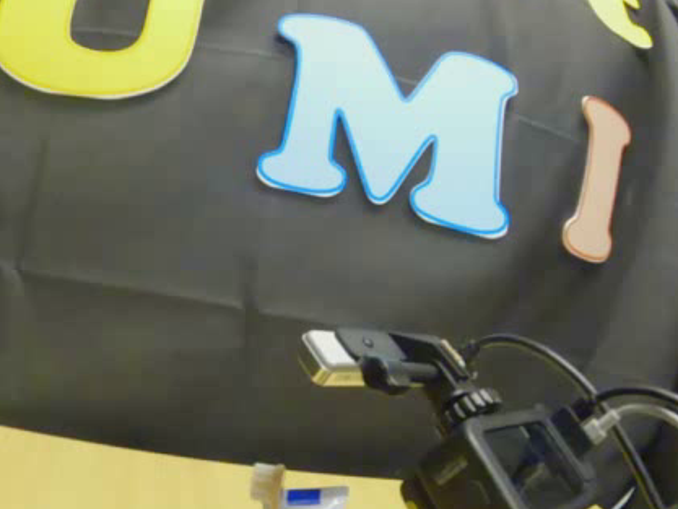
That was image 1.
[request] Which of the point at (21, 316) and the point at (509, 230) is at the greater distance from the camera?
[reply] The point at (509, 230).
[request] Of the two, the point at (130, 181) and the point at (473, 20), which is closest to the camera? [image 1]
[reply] The point at (130, 181).
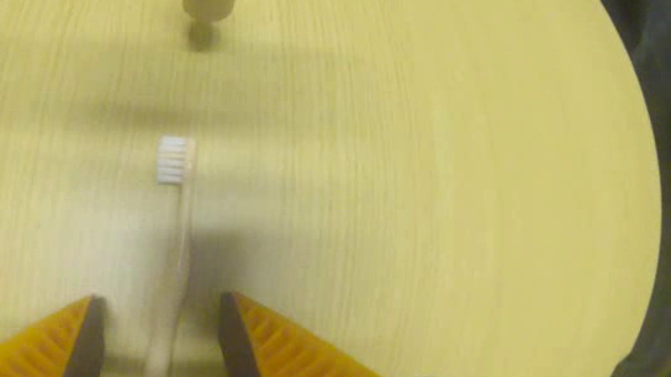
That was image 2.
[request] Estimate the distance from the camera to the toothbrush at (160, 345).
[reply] Roughly 13.3 centimeters.
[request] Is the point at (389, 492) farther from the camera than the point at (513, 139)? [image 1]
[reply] No.
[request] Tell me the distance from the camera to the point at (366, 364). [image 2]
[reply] Roughly 17.2 centimeters.
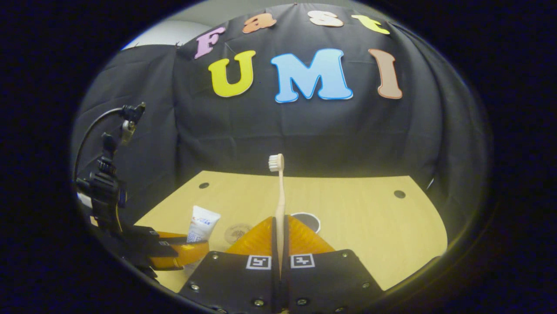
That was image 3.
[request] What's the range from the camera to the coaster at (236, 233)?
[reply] Roughly 32.7 centimeters.
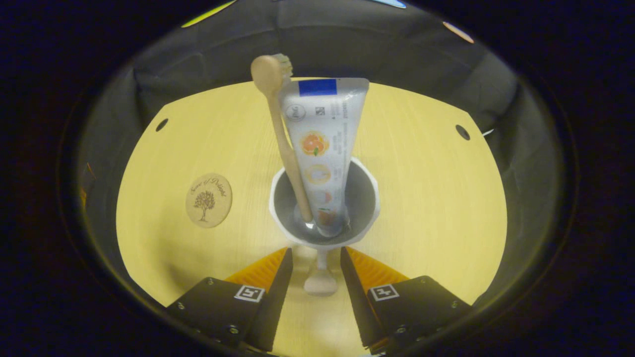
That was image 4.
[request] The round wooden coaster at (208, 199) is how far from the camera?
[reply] Roughly 19.4 centimeters.
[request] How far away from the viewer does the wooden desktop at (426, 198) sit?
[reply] Roughly 20.7 centimeters.
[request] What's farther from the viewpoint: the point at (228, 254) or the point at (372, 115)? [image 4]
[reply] The point at (372, 115).
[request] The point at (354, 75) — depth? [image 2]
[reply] Roughly 19.4 centimeters.
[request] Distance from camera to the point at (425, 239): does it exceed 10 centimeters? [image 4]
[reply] Yes.
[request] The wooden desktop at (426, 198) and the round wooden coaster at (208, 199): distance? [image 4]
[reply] Roughly 32.9 centimeters.
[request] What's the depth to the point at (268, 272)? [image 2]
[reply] Roughly 15.9 centimeters.
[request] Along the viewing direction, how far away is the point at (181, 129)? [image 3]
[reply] Roughly 82.4 centimeters.
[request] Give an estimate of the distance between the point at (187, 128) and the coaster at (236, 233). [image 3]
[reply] Roughly 88.6 centimeters.
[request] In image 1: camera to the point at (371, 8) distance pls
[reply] Roughly 85.2 centimeters.
